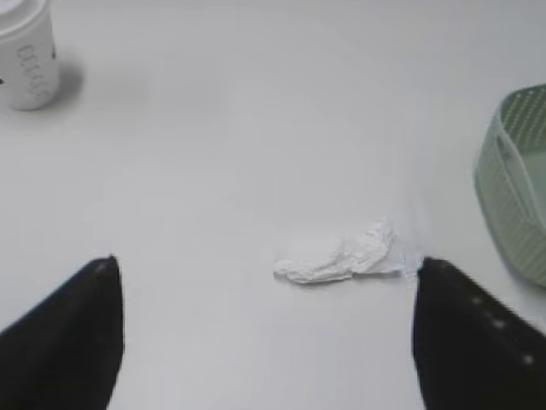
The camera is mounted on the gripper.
To reach the lidded paper cup at pixel (2, 33), which way would the crumpled tissue at pixel (343, 254) need to slide across the image, right or left?
A. left
B. right

A

If the robot picked up the lidded paper cup at pixel (2, 33), which way would it have to carry it in the image to reach the crumpled tissue at pixel (343, 254), down or up?
A. up
B. down

B

fingertips past the lidded paper cup at pixel (2, 33) after moving the gripper 0.7 metres forward?
A. No
B. Yes

B

